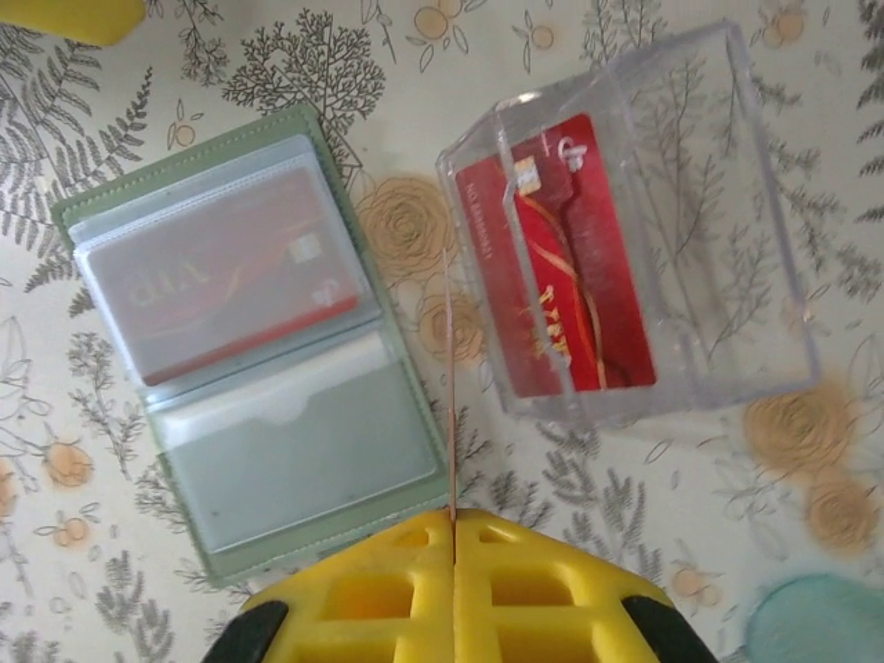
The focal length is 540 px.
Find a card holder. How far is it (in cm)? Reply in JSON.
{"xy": [231, 276], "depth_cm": 19.4}
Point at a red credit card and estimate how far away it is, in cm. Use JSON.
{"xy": [567, 210], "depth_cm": 16.9}
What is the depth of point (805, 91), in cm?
20.5
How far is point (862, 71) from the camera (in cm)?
20.5
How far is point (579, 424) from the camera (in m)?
0.21
